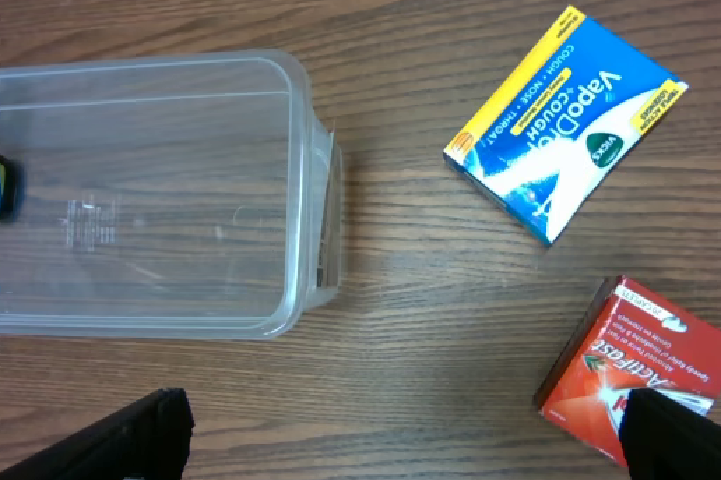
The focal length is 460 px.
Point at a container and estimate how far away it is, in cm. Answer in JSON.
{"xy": [169, 240], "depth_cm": 31.8}
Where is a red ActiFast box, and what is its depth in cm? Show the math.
Pixel: (642, 345)
Edge pixels: (596, 447), (679, 308)
Span in the image = √((679 - 596)² + (447 - 308)²) = 162 px
Actual span ≈ 8.3 cm
Distance = focal length · actual span / span in the image = 460 · 8.3 / 162 = 23.6 cm
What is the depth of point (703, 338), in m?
0.226
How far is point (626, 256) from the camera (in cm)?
26.8
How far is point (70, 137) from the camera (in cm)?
32.7
